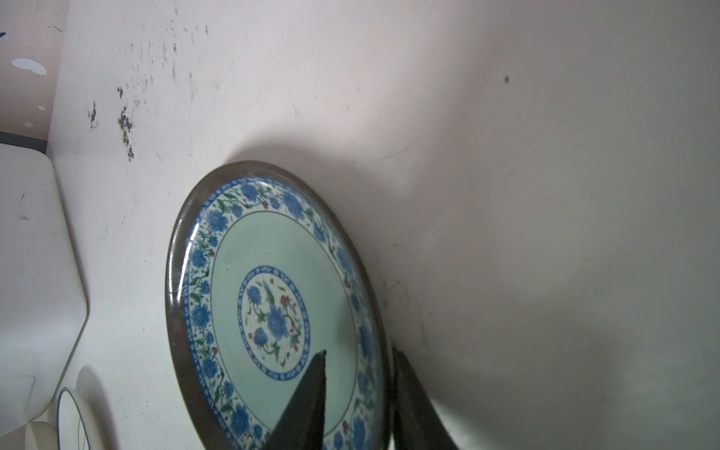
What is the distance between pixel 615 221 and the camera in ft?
0.202

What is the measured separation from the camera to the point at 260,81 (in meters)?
0.127

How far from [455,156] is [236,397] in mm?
162

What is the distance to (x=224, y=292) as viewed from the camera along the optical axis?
14.3 cm

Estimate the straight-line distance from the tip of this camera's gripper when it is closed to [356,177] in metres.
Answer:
0.067

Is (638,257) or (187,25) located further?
(187,25)

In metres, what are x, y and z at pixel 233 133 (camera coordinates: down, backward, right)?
(-0.046, -0.142, -0.071)

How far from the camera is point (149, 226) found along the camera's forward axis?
0.680 ft

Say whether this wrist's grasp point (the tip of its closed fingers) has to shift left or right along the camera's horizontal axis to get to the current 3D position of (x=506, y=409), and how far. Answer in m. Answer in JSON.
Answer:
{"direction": "right", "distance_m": 0.046}

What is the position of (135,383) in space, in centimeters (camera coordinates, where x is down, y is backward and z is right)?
(14.3, -23.8, -21.1)

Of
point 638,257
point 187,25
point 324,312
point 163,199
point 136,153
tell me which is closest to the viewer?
point 638,257

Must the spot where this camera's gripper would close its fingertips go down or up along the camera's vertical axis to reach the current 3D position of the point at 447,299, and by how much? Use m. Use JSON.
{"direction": "up", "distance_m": 0.026}

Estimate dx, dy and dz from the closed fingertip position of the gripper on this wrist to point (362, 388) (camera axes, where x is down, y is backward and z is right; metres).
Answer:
(0.009, -0.001, 0.002)

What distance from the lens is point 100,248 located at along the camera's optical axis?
0.277 m

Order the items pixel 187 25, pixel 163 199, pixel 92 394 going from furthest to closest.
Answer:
1. pixel 92 394
2. pixel 163 199
3. pixel 187 25

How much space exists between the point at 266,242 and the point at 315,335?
1.83 inches

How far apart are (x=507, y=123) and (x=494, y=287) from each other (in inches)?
1.79

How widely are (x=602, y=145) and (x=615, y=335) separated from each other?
0.146 ft

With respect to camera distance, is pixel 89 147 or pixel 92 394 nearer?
pixel 89 147

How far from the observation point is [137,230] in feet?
0.724

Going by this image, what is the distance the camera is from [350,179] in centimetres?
10.2

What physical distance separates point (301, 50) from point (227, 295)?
12.4 cm

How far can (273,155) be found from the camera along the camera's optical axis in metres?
0.125

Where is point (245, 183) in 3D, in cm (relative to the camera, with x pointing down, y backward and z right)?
(-1.6, -11.7, -5.2)

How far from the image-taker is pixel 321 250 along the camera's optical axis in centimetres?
10.3

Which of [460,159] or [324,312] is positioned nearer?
[460,159]

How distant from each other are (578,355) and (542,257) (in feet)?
0.084
